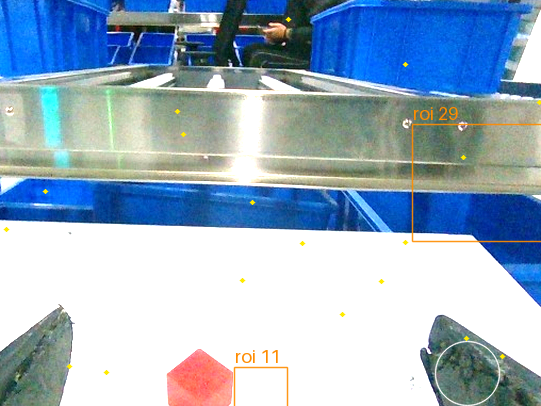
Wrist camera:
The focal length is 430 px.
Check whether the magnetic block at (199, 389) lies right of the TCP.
no
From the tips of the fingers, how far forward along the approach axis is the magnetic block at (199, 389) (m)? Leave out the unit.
0.120
